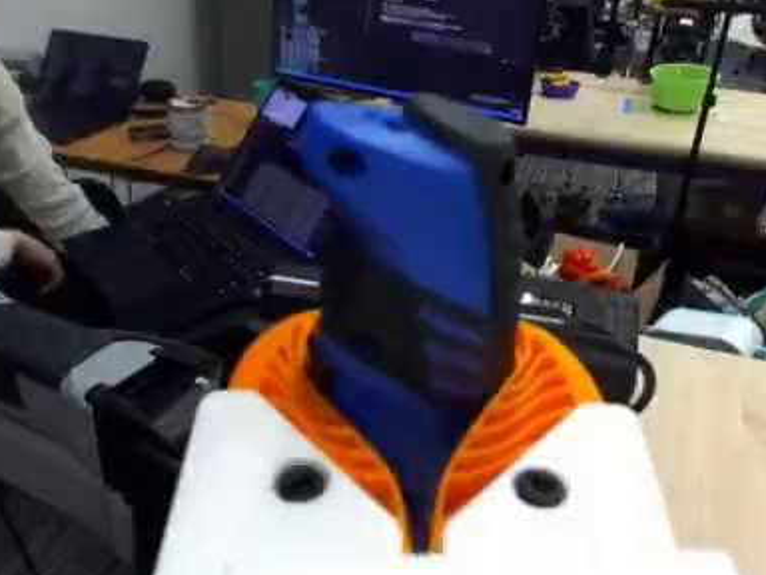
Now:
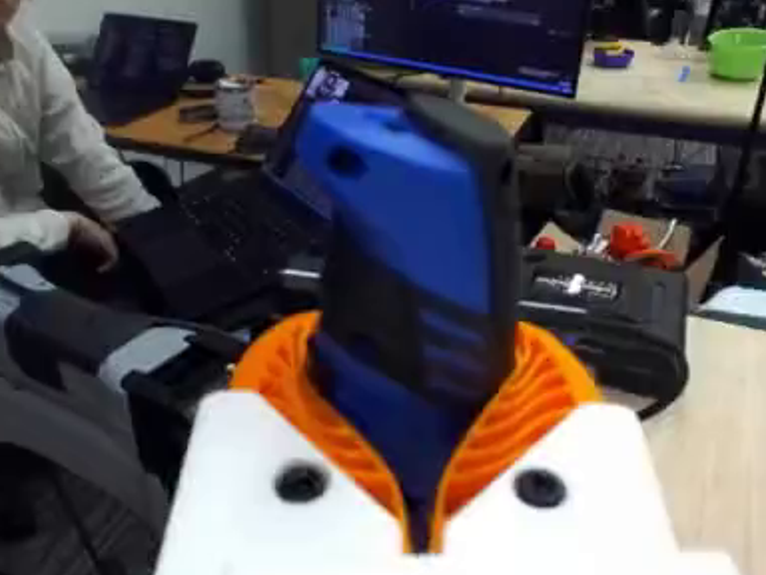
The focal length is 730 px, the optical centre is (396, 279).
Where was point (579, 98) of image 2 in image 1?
[529, 126]
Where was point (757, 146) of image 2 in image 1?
[696, 176]
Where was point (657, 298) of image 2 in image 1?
[612, 317]
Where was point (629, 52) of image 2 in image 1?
[575, 83]
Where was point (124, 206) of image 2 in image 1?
[72, 225]
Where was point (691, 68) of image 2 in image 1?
[633, 100]
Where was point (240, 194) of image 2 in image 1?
[194, 213]
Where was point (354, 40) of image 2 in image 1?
[309, 64]
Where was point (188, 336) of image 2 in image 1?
[153, 349]
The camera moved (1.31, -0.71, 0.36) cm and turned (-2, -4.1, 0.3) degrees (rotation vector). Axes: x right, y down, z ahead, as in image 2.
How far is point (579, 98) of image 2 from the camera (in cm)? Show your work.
Same point in image 1: (529, 126)
Lens distortion: small
With the camera's turn undone = (529, 126) rotated by (2, 4.1, -0.3) degrees = (584, 96)
Parallax in x = 584 - 579 = 5 px, too small to triangulate
Depth ≈ 201.0 cm
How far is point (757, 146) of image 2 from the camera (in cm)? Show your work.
Same point in image 1: (696, 176)
Lens distortion: small
With the camera's turn undone = (696, 176) rotated by (2, 4.1, -0.3) degrees = (760, 144)
Parallax in x = 760 - 757 = 3 px, too small to triangulate
Depth ≈ 192.5 cm
